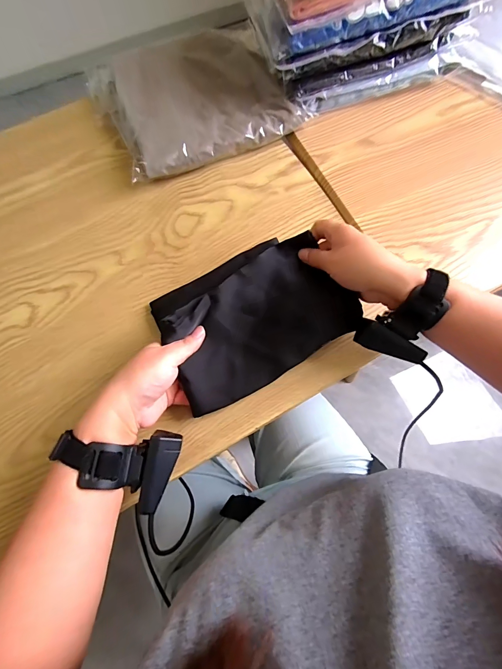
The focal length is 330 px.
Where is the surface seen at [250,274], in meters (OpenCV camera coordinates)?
(-0.001, -0.067, 0.365)

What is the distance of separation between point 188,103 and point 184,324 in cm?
37.4

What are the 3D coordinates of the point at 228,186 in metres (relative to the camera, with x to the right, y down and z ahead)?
(-0.033, -0.214, 0.474)

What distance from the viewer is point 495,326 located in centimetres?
28.1

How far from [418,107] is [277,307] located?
0.416 metres

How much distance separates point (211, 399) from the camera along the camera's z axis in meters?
0.353

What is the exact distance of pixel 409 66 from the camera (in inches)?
19.10

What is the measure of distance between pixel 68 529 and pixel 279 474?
0.361 metres

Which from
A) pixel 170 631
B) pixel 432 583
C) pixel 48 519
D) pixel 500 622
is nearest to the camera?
pixel 500 622

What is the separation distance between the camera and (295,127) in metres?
0.479

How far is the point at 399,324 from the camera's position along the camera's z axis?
1.096 ft

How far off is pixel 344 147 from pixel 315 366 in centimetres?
33.6

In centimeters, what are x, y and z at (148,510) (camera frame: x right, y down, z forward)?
(-9.1, 15.6, 29.2)

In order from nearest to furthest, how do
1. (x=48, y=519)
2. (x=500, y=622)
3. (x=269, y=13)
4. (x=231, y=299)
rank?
(x=500, y=622) → (x=48, y=519) → (x=231, y=299) → (x=269, y=13)

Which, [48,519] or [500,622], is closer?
[500,622]

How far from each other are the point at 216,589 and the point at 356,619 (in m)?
0.090

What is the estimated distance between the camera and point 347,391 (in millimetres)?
1108

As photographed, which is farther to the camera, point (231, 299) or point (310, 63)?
point (310, 63)

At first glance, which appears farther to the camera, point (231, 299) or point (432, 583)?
point (231, 299)

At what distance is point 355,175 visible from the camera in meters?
0.472

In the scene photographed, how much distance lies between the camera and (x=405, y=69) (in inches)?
19.11

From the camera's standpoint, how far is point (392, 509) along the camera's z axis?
22.1cm

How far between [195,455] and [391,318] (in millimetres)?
254
